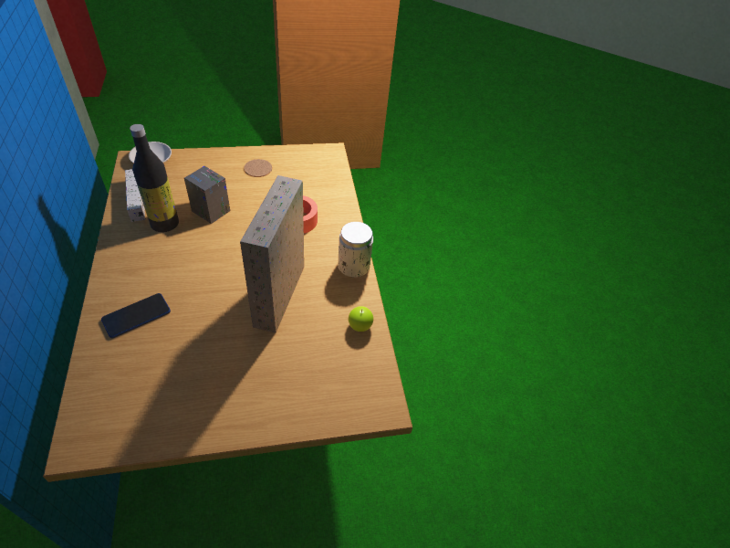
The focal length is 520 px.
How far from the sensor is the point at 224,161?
1.624m

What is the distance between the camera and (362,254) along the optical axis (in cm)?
128.1

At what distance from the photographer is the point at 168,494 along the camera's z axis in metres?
1.620

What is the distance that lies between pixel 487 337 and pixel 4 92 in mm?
1747

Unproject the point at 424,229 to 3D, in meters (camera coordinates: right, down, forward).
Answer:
(0.290, -0.215, 2.507)

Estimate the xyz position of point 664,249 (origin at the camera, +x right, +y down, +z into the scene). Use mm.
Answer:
(1475, -119, 2543)

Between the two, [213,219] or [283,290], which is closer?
[283,290]

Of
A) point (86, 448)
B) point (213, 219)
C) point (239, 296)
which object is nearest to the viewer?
point (86, 448)

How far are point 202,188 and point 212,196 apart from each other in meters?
0.039

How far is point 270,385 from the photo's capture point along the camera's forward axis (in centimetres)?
112.4

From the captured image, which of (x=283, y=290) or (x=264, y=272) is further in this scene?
(x=283, y=290)

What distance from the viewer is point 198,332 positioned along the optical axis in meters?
1.199

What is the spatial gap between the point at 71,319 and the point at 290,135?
149.4cm

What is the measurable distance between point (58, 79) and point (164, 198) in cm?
46.2

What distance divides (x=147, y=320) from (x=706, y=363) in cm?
212.2

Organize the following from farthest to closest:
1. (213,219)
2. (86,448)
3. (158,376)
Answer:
(213,219)
(158,376)
(86,448)

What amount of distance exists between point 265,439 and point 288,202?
489mm

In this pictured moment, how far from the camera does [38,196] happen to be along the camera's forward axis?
1.223 meters

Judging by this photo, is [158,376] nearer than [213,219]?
Yes

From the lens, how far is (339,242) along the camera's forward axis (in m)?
1.285

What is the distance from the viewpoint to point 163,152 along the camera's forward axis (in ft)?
5.296

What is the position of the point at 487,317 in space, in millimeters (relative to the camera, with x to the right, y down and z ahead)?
(518, 183, 2181)

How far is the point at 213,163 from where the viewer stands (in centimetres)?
161.4
